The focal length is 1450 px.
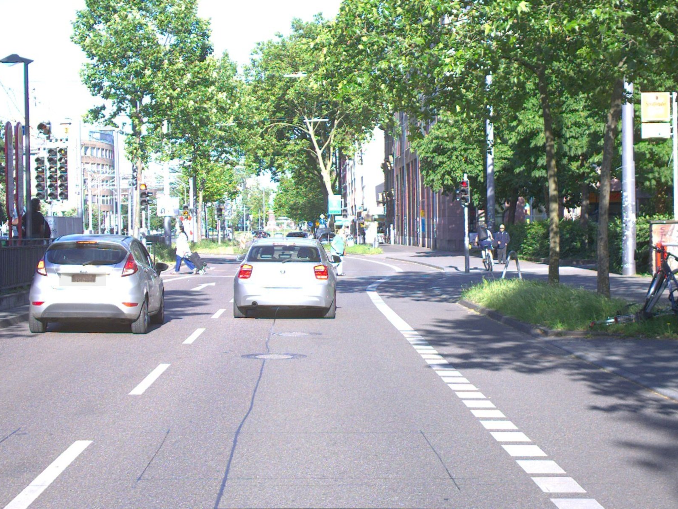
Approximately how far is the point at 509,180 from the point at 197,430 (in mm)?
62043

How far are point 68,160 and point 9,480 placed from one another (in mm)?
36884

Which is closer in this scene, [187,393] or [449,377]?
[187,393]

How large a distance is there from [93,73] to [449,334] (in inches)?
1353

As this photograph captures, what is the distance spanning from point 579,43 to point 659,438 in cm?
1600

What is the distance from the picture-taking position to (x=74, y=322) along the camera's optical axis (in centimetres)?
2030

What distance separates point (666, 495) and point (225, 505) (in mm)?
2608

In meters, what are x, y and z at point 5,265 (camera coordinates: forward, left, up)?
(24.14, 5.56, -0.18)

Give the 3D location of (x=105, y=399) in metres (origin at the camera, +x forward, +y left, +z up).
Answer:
(13.39, 2.16, -1.33)

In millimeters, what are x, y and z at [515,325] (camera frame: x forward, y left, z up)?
(24464, -2964, -1190)

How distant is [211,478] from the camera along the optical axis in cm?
917

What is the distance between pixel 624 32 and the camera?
86.0 ft

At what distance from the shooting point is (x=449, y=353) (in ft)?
61.9

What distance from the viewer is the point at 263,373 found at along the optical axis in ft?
52.4

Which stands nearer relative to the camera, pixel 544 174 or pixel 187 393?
pixel 187 393

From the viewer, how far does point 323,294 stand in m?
24.4

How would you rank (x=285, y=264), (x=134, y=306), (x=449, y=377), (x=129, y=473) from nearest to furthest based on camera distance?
(x=129, y=473)
(x=449, y=377)
(x=134, y=306)
(x=285, y=264)

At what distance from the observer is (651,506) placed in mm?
8295

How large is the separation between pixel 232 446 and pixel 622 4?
13.7m

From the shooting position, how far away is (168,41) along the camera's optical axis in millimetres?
53721

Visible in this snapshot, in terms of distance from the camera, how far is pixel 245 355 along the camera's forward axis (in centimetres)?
1816

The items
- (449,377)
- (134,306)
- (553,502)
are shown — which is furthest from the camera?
(134,306)

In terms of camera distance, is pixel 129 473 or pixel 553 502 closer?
pixel 553 502
